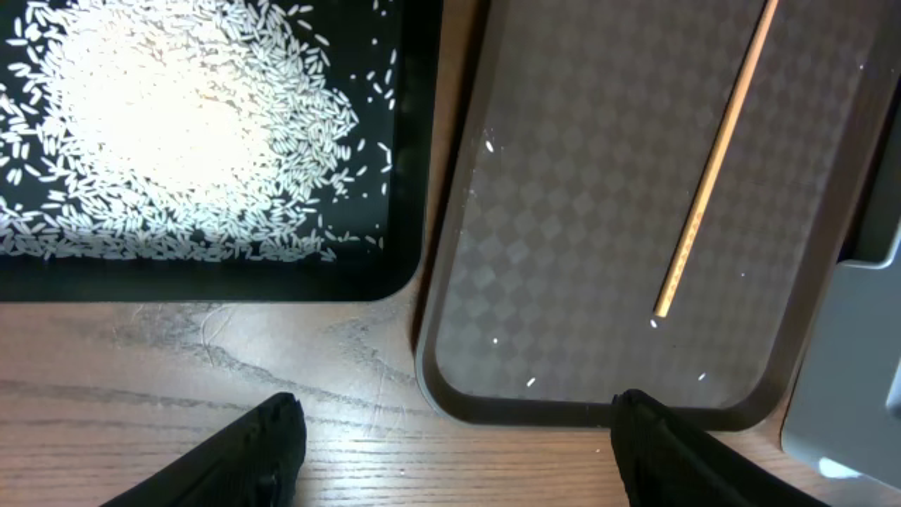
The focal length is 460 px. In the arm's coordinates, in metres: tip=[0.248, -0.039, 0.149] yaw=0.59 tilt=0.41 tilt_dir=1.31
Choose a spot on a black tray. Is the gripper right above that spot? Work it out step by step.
Black tray: at (370, 272)
Where the gripper would land: (363, 271)
Error right in the picture ~ 0.005 m
Error up in the picture ~ -0.002 m
Picture right, in the arm's axes = (cos(yaw), sin(yaw)) = (cos(0.59), sin(0.59)) = (0.831, 0.556)
Picture up, in the arm's axes = (-sin(yaw), cos(yaw)) = (-0.556, 0.831)
Move = error right * picture right + error up * picture up = 0.005 * (0.831, 0.556) + (-0.002) * (-0.556, 0.831) = (0.005, 0.001) m
New position = tip + move = (0.248, -0.039) + (0.005, 0.001) = (0.253, -0.038) m
Distance to move = sqrt(0.005**2 + 0.001**2) = 0.005 m
Lined up (within 0.02 m)? 0.005 < 0.02, so yes
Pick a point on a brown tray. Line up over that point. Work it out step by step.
Brown tray: at (606, 79)
Where the gripper would land: (363, 271)
Error right in the picture ~ 0.140 m
Error up in the picture ~ 0.101 m
Picture right, in the arm's axes = (cos(yaw), sin(yaw)) = (cos(0.59), sin(0.59)) = (0.831, 0.556)
Picture up, in the arm's axes = (-sin(yaw), cos(yaw)) = (-0.556, 0.831)
Move = error right * picture right + error up * picture up = 0.140 * (0.831, 0.556) + 0.101 * (-0.556, 0.831) = (0.060, 0.162) m
New position = tip + move = (0.248, -0.039) + (0.060, 0.162) = (0.308, 0.123) m
Distance to move = sqrt(0.060**2 + 0.162**2) = 0.173 m
Already lined up (within 0.02 m)? 0.173 >= 0.02, so no
